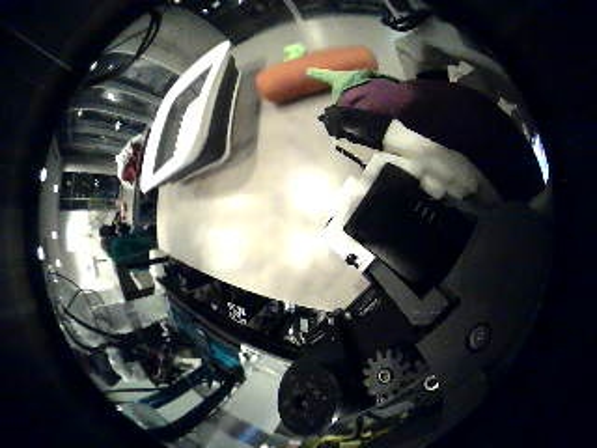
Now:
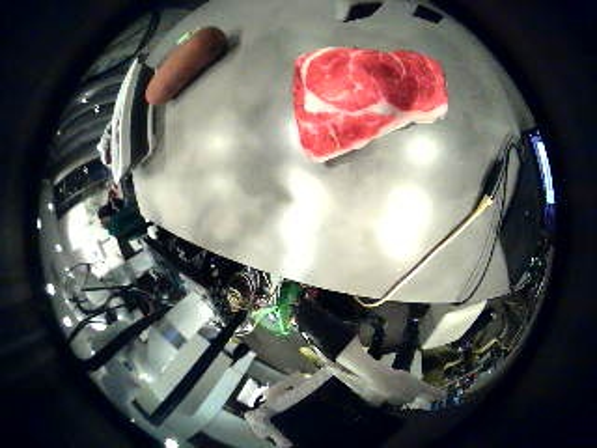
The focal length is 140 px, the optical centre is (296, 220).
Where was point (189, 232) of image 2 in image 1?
[274, 282]
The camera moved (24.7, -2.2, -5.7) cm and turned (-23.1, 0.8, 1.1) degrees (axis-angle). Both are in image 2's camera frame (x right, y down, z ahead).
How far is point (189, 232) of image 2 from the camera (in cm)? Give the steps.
In image 1: (274, 282)
Lens distortion: too large to triangulate
Depth by eye ≈ 32.4 cm
